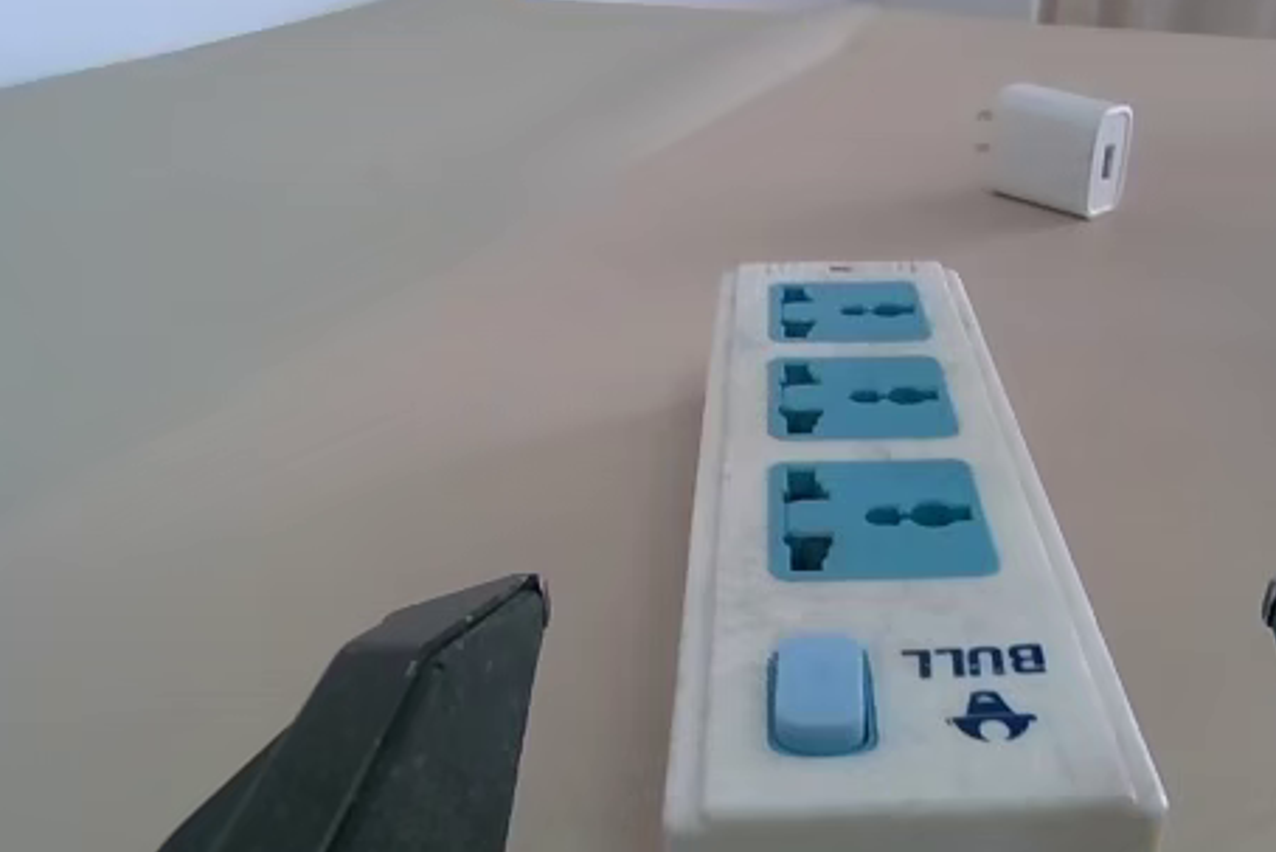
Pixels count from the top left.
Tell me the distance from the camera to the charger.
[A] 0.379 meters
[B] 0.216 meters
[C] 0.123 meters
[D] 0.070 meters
A
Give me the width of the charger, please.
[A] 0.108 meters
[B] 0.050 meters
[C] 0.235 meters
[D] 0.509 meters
B
